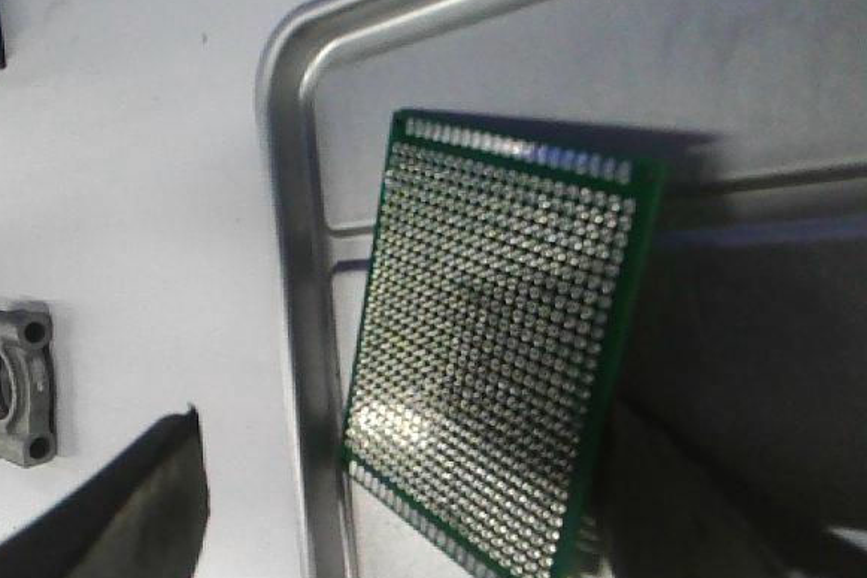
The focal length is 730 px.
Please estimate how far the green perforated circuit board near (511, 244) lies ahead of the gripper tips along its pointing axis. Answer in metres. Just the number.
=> 0.023
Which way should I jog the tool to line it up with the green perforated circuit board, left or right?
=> right
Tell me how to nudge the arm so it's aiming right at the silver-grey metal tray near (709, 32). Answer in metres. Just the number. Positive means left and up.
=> [-0.046, 0.064]
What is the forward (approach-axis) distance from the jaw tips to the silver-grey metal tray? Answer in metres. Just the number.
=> 0.020
